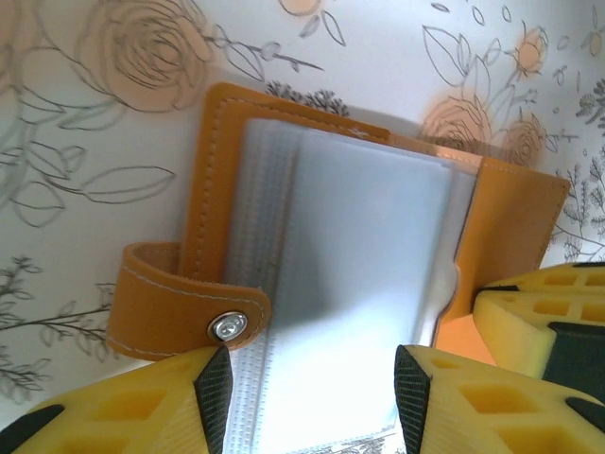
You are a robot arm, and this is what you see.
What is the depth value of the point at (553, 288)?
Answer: 13.3cm.
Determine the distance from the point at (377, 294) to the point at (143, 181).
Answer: 7.4cm.
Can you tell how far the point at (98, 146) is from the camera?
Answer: 8.3cm.
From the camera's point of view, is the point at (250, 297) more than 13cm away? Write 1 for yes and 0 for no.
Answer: 0
